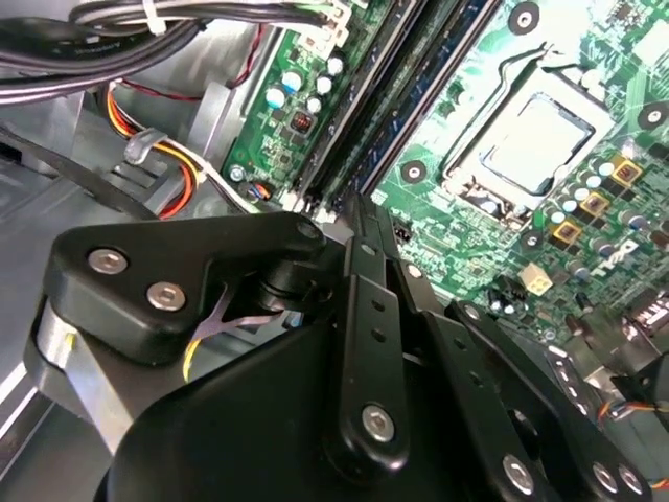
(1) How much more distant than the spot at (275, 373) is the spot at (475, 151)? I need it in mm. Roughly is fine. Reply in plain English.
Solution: By about 117 mm.
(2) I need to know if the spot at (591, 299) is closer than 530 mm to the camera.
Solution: Yes.
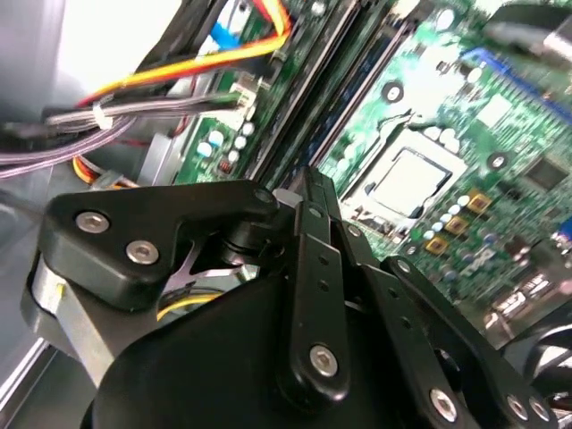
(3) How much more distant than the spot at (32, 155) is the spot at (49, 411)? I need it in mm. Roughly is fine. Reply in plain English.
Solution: By about 65 mm.
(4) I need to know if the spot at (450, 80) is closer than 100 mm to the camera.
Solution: No.
